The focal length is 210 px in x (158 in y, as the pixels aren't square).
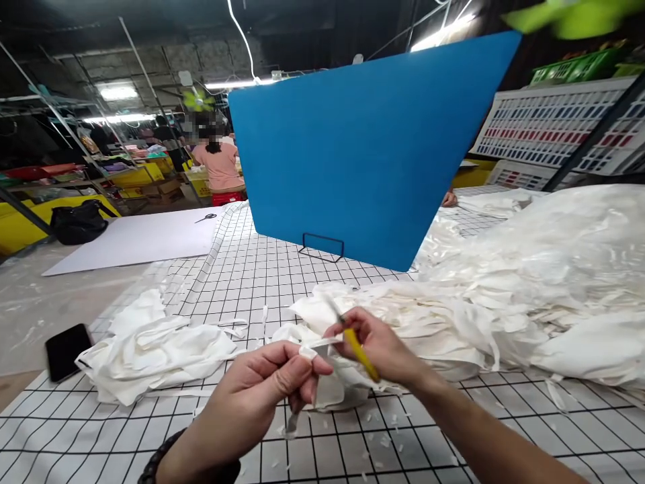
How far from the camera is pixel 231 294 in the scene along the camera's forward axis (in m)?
0.566

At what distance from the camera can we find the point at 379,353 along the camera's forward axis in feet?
0.846

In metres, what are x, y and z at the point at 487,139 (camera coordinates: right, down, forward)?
(1.024, -0.866, 1.536)

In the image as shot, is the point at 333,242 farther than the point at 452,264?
Yes

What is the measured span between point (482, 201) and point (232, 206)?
46.04 inches

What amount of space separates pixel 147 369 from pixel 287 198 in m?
0.646

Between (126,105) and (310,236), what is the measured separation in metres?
7.622

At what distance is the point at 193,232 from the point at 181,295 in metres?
0.459

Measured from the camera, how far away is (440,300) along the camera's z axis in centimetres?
51.3

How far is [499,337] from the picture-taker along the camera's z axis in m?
0.423

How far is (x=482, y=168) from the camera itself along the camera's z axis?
171.8cm

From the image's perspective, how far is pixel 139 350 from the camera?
375mm

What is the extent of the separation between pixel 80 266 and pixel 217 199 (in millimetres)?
1680

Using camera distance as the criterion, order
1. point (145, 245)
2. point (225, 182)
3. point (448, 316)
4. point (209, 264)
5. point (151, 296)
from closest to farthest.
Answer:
point (448, 316)
point (151, 296)
point (209, 264)
point (145, 245)
point (225, 182)

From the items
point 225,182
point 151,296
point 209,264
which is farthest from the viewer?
point 225,182

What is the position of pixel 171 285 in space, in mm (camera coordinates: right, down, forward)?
(-466, 178, 582)

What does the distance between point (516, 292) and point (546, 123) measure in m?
1.321

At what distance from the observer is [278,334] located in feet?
1.437

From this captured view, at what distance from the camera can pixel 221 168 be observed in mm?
1927

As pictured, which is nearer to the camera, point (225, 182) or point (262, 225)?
point (262, 225)

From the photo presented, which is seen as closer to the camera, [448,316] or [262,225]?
[448,316]

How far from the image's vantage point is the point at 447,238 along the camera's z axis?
2.485 ft

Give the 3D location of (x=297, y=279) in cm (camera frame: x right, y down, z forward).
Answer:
(-7.9, 14.8, 63.2)
